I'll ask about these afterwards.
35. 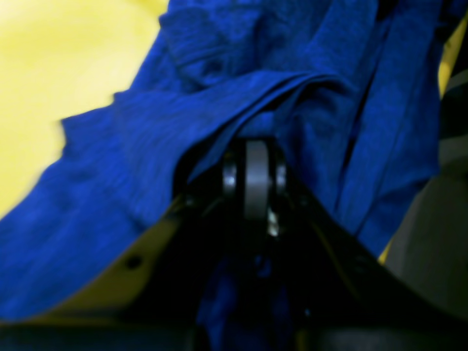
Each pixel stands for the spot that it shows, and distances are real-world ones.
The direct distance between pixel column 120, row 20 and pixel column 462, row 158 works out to 1.60 meters.
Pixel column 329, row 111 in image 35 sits 0.13 meters from the camera.
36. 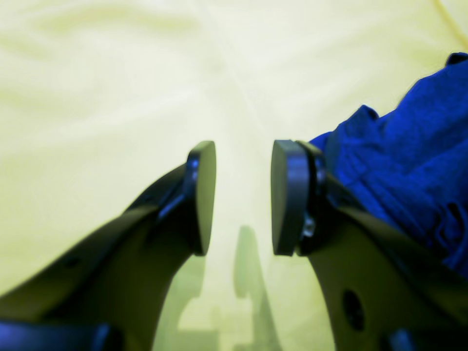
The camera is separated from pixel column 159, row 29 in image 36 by 0.24 meters.
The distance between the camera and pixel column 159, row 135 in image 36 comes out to 0.21 meters.
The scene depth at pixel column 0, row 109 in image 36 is 0.22 meters.
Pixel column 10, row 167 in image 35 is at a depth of 0.12 meters.
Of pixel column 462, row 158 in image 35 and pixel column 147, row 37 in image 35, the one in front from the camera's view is pixel column 147, row 37 in image 35.
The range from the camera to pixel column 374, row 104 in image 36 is 0.22 meters.
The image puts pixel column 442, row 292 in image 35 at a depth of 1.09 meters.
